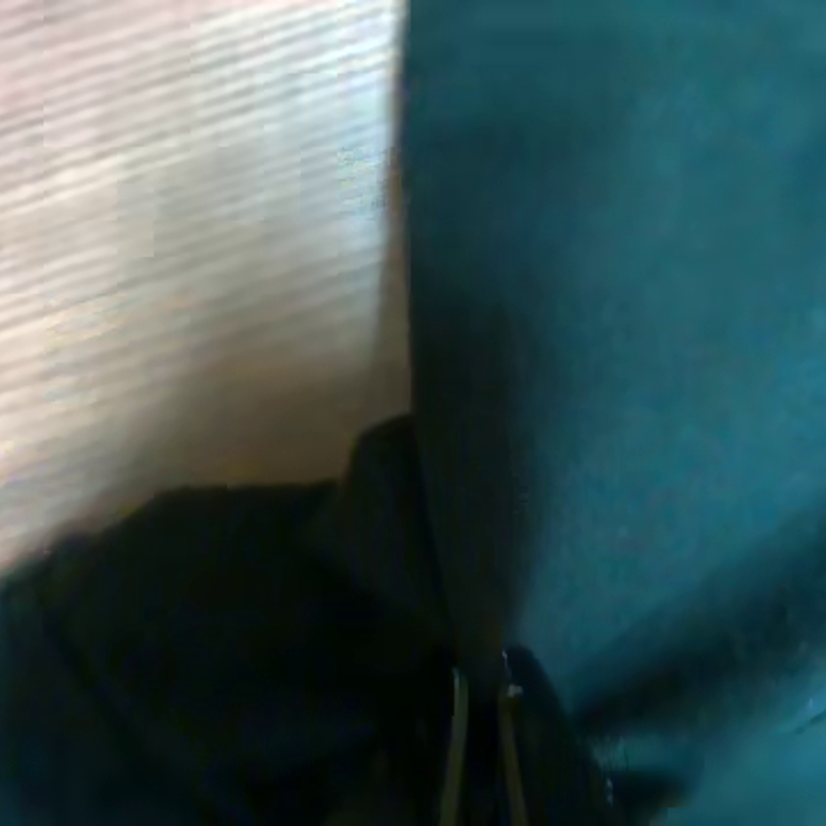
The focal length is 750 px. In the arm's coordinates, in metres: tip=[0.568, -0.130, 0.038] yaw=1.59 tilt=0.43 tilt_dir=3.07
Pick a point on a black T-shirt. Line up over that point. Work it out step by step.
Black T-shirt: at (717, 345)
Going straight down, the gripper lands at: (476, 605)
Offset right in the picture ≈ 0.043 m
Offset up in the picture ≈ 0.046 m
Picture right, in the arm's axes = (cos(yaw), sin(yaw)) = (cos(1.59), sin(1.59)) = (-0.019, 1.000)
Picture up, in the arm's axes = (-sin(yaw), cos(yaw)) = (-1.000, -0.019)
Move = offset right × picture right + offset up × picture up = 0.043 × (-0.019, 1.000) + 0.046 × (-1.000, -0.019) = (-0.047, 0.042) m
Target = tip + move = (0.568, -0.130) + (-0.047, 0.042) = (0.521, -0.088) m
Length of the move = √((-0.047)² + 0.042²) = 0.063 m
Lined up to begin with (within 0.02 m)? 0.063 ≥ 0.02, so no
